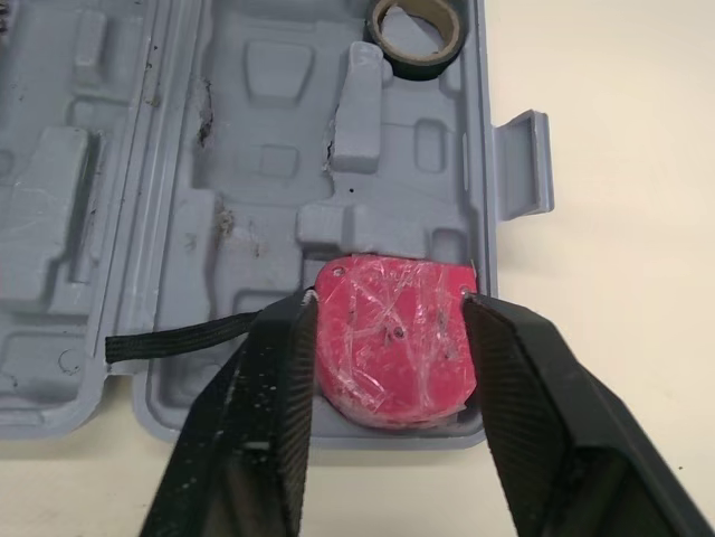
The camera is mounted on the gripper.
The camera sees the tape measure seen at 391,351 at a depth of 0.144 m.
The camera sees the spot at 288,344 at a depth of 0.076 m.
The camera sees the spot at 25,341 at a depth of 0.141 m.
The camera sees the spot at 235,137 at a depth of 0.171 m.
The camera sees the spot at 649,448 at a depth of 0.061 m.
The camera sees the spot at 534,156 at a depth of 0.159 m.
